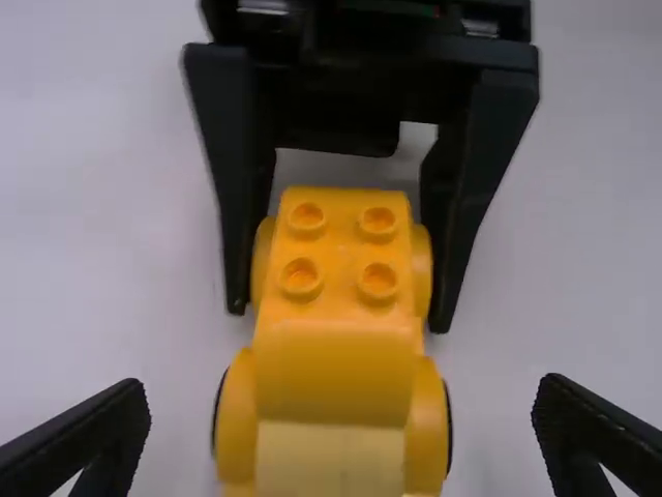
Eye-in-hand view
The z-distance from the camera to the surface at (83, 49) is 26.6 cm.
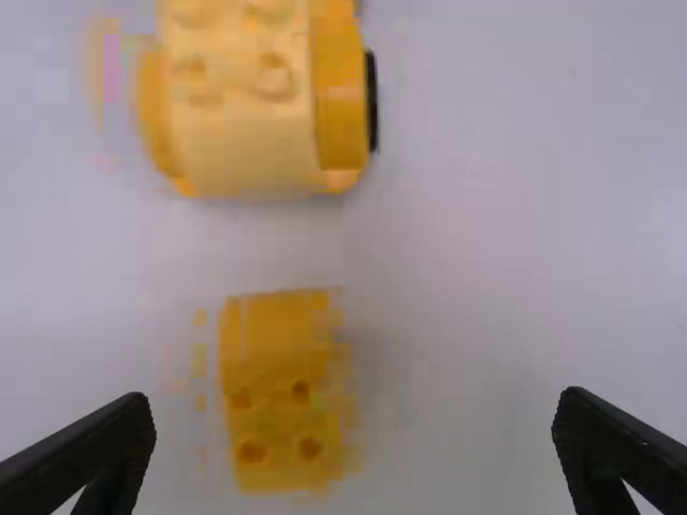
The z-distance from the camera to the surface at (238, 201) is 12.5 cm.
